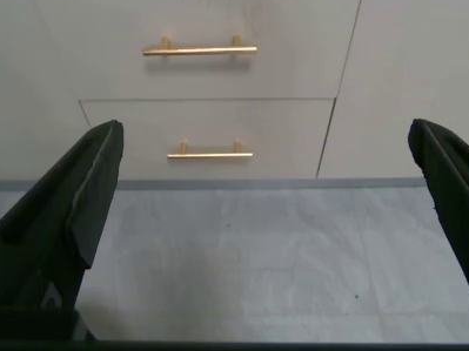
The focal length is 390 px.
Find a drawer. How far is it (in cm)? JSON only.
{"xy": [120, 2], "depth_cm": 48.7}
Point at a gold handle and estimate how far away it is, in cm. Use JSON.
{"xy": [238, 49], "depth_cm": 52.9}
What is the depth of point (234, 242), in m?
0.77
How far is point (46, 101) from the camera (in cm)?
62.0
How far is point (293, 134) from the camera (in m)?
0.71
